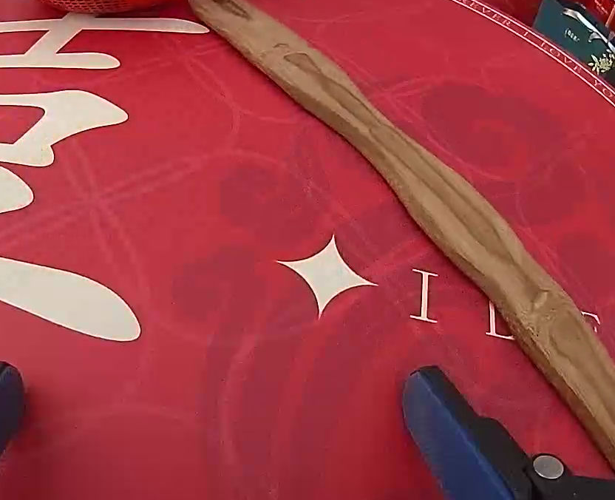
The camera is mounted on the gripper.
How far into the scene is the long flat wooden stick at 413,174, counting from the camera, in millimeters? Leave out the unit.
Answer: 160
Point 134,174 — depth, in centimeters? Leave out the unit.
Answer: 14.8
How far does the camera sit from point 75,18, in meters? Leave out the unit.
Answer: 0.207
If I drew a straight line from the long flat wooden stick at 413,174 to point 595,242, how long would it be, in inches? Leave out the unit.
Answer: 3.7
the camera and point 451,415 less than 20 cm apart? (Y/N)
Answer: Y
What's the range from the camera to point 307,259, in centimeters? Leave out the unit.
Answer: 14.1
